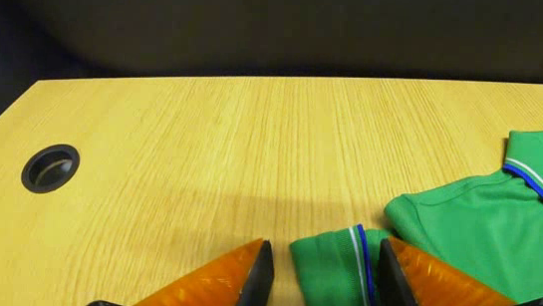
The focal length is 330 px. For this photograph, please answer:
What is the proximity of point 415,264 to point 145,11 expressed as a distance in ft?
0.964

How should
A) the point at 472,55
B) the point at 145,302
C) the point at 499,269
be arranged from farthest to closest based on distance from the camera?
the point at 472,55, the point at 499,269, the point at 145,302

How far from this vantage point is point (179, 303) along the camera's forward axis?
0.098m

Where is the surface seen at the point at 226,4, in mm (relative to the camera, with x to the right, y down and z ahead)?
(-43, -138, 239)

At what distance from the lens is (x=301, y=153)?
200 mm

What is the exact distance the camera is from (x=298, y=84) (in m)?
0.264

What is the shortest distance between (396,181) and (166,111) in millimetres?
180

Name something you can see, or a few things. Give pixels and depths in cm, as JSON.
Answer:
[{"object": "shirt", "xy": [541, 238], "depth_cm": 12.7}]

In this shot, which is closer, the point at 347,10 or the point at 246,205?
the point at 246,205

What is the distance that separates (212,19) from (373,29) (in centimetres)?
14.0

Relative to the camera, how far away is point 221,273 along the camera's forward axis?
0.400ft

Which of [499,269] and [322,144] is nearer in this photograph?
[499,269]

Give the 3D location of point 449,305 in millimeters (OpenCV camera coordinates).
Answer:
(55, 60, 82)

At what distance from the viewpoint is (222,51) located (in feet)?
0.899

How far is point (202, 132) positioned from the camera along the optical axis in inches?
8.73

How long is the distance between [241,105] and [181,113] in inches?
1.88

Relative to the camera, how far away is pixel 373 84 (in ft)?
0.850

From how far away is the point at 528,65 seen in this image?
24.1 centimetres
